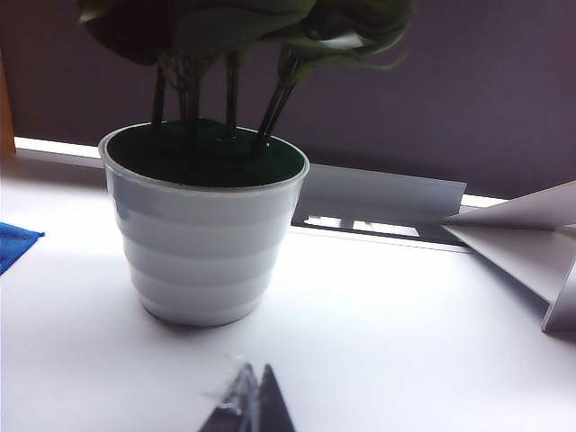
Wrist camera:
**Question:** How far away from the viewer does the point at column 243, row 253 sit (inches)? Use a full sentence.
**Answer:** The depth of the point at column 243, row 253 is 12.0 in.

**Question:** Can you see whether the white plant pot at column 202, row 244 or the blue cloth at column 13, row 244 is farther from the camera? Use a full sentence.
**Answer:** Measured from the camera, the farther of the white plant pot at column 202, row 244 and the blue cloth at column 13, row 244 is the blue cloth.

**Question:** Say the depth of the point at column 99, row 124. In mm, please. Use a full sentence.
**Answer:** Relative to the camera, the point at column 99, row 124 sits at a depth of 610 mm.

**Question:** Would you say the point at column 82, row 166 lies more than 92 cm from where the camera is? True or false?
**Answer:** false

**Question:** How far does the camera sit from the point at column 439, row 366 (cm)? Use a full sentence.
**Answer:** Seen from the camera, the point at column 439, row 366 lies at a depth of 33.4 cm.

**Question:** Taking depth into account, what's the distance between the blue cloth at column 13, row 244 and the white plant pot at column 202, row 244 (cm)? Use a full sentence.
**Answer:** Taking depth into account, the blue cloth at column 13, row 244 and the white plant pot at column 202, row 244 are 23.9 cm apart.

